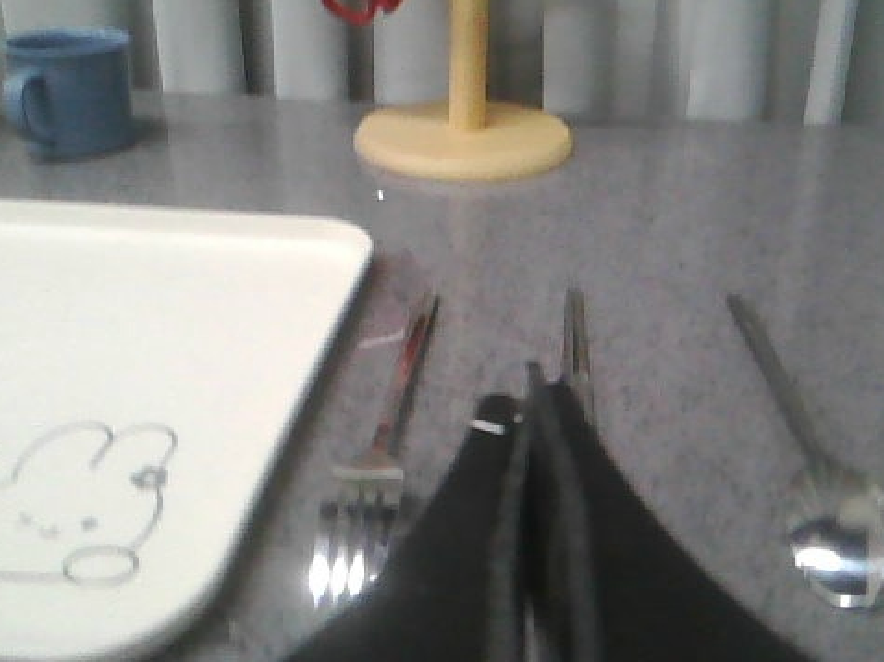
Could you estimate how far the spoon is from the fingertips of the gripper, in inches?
8.0

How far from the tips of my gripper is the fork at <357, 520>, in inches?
7.2

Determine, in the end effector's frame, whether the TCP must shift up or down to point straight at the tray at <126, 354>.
down

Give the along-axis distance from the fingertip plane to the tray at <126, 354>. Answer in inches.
8.7

